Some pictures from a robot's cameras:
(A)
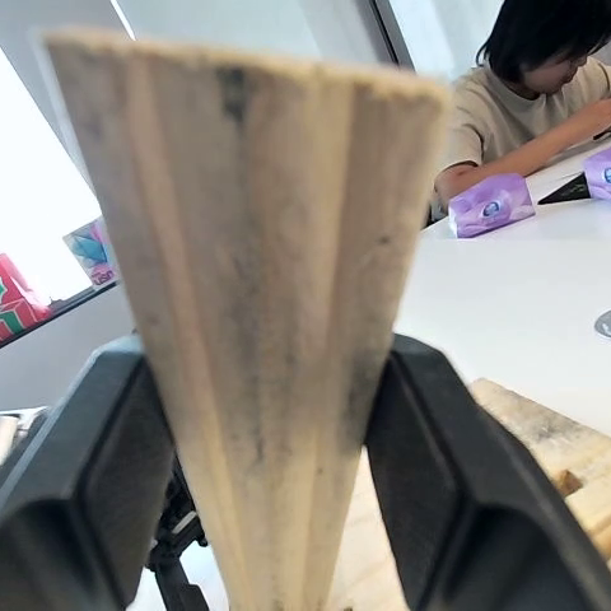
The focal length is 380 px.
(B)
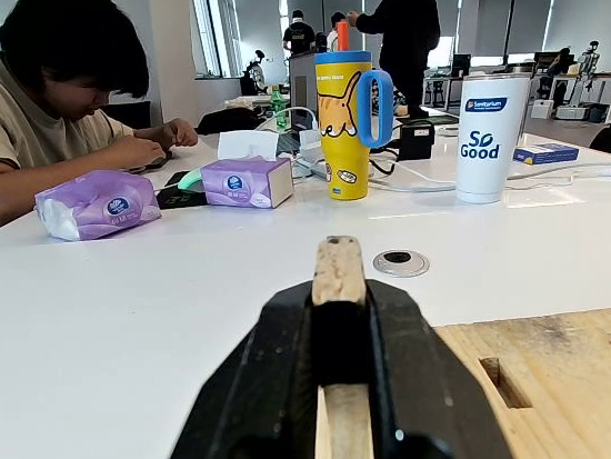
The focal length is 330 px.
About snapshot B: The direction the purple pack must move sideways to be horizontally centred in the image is right.
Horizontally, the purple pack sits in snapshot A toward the right.
